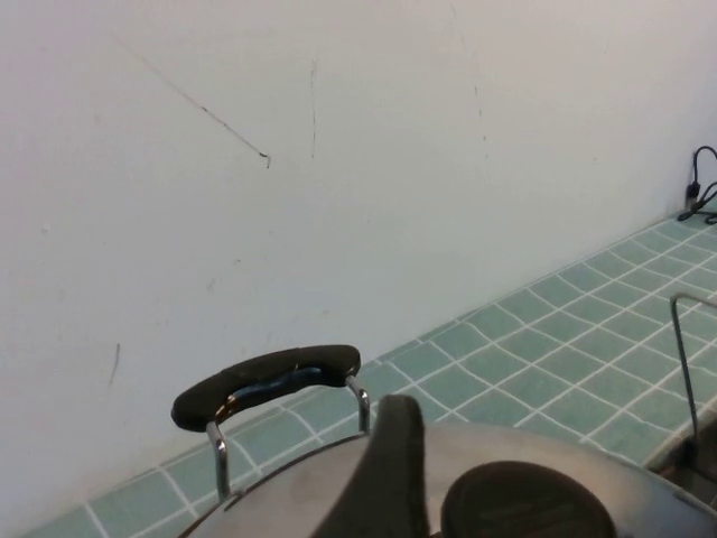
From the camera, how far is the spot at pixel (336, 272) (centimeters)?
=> Somewhere near 49.3 centimeters.
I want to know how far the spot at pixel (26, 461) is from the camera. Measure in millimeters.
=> Approximately 403 millimeters.
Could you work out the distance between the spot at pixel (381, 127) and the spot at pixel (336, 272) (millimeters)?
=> I get 109 millimeters.
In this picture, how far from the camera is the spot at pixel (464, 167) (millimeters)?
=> Around 538 millimeters.
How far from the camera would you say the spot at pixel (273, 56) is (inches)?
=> 16.0 inches, roughly.
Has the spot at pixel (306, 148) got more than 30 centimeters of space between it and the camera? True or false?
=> true
